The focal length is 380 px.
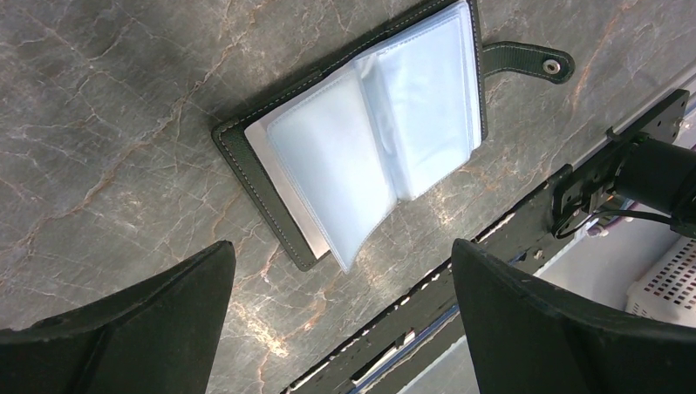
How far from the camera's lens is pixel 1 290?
155mm

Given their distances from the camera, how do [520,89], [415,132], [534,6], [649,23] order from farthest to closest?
[649,23] → [520,89] → [534,6] → [415,132]

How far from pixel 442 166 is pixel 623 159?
24.6cm

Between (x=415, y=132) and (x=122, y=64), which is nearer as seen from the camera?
(x=122, y=64)

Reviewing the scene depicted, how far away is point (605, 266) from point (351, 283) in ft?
1.472

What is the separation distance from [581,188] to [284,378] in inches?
12.68

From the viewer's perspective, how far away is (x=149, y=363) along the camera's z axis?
0.083 meters

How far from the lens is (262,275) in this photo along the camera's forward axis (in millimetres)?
223

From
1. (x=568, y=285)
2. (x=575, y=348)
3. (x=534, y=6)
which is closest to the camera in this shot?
(x=575, y=348)

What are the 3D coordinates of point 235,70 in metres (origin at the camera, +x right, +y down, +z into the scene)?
(-0.049, -0.055, 0.164)

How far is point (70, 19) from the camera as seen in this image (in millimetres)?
129

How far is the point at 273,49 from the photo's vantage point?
16.8 cm

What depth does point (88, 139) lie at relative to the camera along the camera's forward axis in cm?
14.7

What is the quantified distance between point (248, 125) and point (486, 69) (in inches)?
6.16

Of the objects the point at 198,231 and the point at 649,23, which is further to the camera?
the point at 649,23

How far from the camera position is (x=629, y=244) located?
53.8cm

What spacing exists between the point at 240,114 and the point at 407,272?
0.184m

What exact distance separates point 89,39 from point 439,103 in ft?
0.544

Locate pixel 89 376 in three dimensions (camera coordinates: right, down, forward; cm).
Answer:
(-4.5, 3.1, 6.4)

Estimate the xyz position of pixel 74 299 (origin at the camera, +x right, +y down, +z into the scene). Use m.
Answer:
(-0.127, 0.047, 0.172)

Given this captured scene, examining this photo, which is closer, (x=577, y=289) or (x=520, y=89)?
(x=520, y=89)

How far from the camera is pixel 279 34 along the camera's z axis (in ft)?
0.547

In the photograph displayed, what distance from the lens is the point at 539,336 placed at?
0.081 meters
